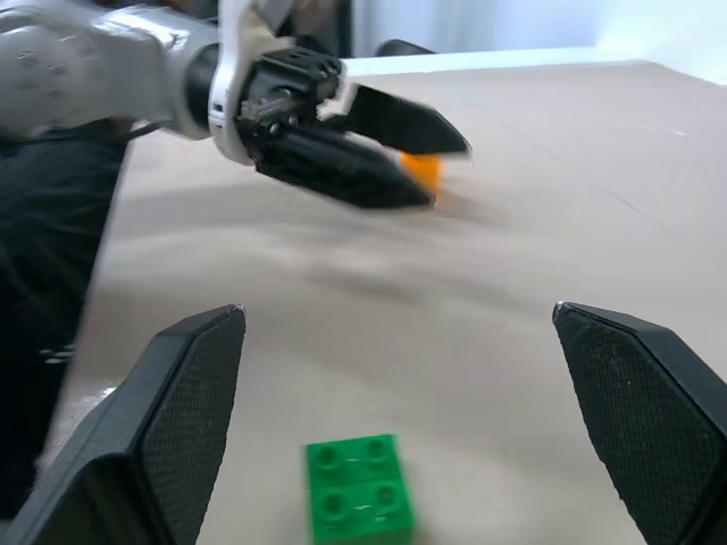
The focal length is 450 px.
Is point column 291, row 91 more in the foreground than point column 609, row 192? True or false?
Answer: true
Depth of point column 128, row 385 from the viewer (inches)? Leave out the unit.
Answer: 2.6
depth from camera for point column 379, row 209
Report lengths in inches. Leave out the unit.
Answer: 8.0
